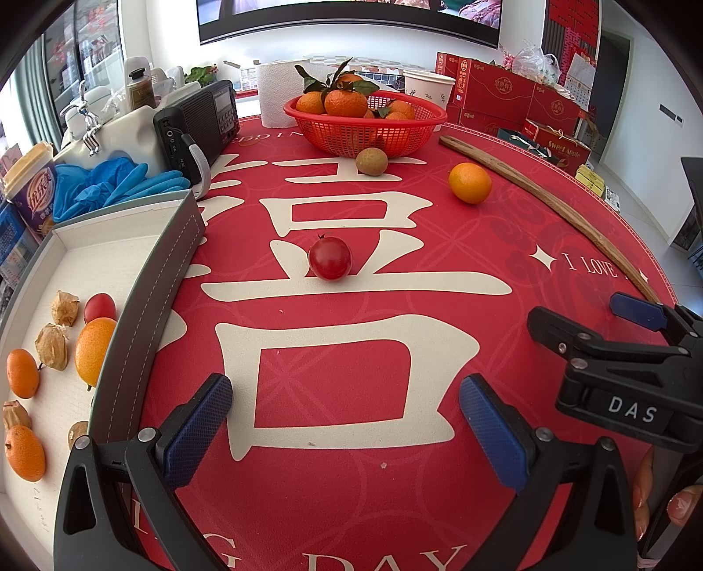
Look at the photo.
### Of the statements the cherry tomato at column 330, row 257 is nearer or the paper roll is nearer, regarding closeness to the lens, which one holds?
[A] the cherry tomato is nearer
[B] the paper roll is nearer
[A]

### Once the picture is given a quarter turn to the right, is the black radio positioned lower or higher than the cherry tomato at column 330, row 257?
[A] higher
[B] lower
[A]

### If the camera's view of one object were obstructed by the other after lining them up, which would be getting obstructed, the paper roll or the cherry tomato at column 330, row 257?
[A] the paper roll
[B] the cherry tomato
[A]

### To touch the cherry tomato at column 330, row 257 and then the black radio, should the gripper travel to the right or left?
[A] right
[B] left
[B]

